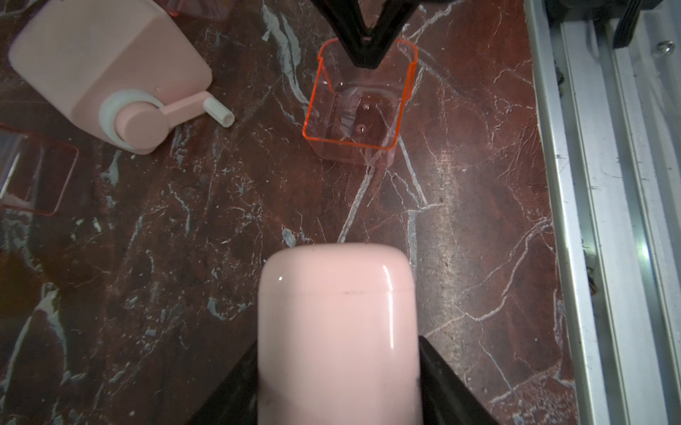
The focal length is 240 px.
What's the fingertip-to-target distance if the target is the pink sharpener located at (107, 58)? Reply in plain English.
Estimated at 18.0 cm.
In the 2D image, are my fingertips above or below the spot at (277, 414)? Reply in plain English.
The fingertips appear above the spot at (277, 414) in the 2D image.
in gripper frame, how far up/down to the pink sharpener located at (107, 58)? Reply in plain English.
Move the gripper 9.9 cm up.
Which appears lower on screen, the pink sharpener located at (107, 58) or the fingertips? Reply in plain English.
In the frame, the fingertips appear lower than the pink sharpener located at (107, 58).
